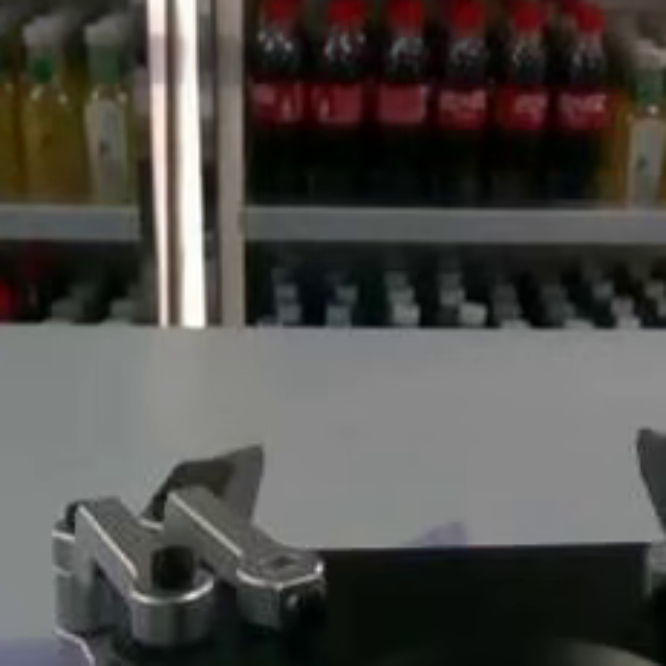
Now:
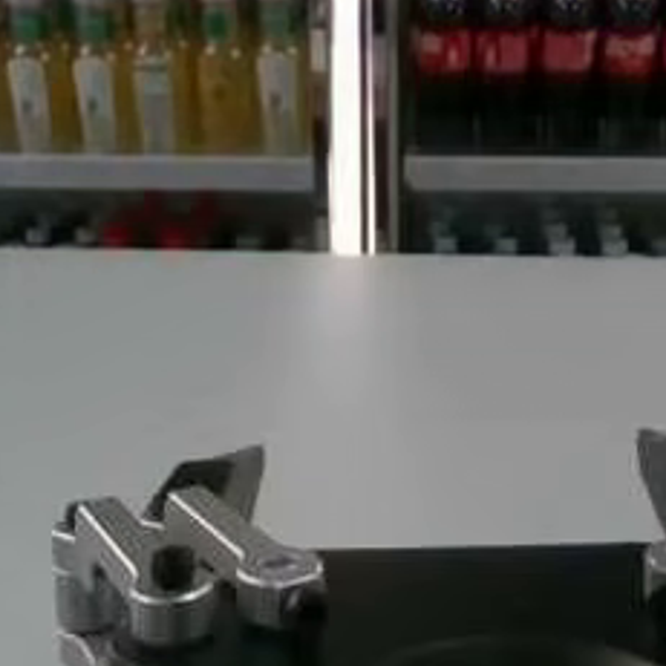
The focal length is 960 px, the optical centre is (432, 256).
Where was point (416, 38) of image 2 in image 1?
[250, 88]
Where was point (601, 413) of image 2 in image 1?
[370, 498]
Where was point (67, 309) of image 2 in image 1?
out of view
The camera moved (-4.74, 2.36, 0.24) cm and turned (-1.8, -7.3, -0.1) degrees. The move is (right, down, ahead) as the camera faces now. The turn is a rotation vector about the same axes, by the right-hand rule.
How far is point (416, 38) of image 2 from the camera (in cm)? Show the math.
In image 1: (250, 88)
Lens distortion: small
With the camera's turn undone = (250, 88) rotated by (1.8, 7.3, 0.1) degrees = (374, 59)
Parallax in x = 374 - 416 = -42 px
Pixels from centre = 374 - 432 = -58 px
Depth = (focal length * move right - pixels from centre * move ahead) / parallax = (960 * (-4.74) - (-58) * 0.24) / (-42) = (-4550.4 - (-13.92)) / (-42) = -4536.48 / (-42) = 108.0 cm
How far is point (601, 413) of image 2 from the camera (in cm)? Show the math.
In image 1: (370, 498)
Lens distortion: small
With the camera's turn undone = (370, 498) rotated by (1.8, 7.3, 0.1) degrees = (492, 466)
Parallax in x = 492 - 601 = -109 px
Pixels from centre = 492 - 432 = 60 px
Depth = (focal length * move right - pixels from centre * move ahead) / parallax = (960 * (-4.74) - 60 * 0.24) / (-109) = (-4550.4 - 14.4) / (-109) = -4564.8 / (-109) = 41.9 cm
